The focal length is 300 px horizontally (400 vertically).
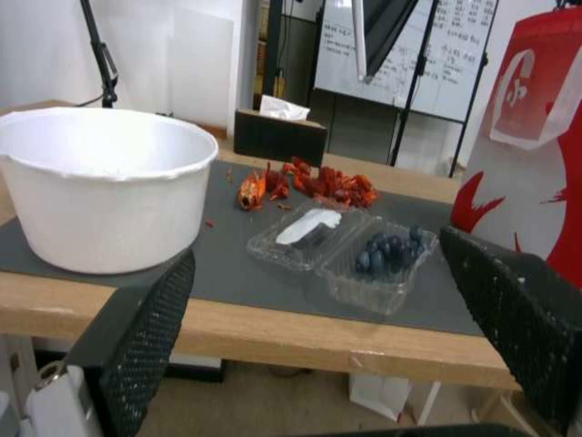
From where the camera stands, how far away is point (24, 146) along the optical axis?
31.5 centimetres

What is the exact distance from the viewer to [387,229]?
18.17 inches

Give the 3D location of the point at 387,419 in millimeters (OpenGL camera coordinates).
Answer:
(389, -603, -1187)

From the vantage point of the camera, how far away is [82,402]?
61 millimetres

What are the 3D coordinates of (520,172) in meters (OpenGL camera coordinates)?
(0.345, 0.055, -0.439)

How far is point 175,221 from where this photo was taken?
0.318 meters

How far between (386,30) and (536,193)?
0.846 meters

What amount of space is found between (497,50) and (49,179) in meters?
3.298

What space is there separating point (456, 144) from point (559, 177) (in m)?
2.933

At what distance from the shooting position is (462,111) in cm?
264.5

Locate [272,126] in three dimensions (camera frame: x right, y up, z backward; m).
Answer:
(-0.044, 0.168, -0.703)

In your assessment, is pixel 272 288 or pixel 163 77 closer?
pixel 272 288

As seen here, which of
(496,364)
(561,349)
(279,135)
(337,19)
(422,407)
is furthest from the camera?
(337,19)

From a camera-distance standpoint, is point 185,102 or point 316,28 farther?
point 316,28

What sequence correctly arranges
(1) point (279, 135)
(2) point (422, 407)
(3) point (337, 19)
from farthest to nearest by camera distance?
(3) point (337, 19), (2) point (422, 407), (1) point (279, 135)

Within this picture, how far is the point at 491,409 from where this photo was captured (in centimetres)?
120.1

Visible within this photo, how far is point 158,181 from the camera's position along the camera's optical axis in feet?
0.912

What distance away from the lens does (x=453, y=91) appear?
2.586 metres

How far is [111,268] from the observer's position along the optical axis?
0.972ft

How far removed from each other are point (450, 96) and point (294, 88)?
4.568 ft

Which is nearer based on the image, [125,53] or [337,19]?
[125,53]

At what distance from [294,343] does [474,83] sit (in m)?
2.991

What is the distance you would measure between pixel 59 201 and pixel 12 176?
45 millimetres
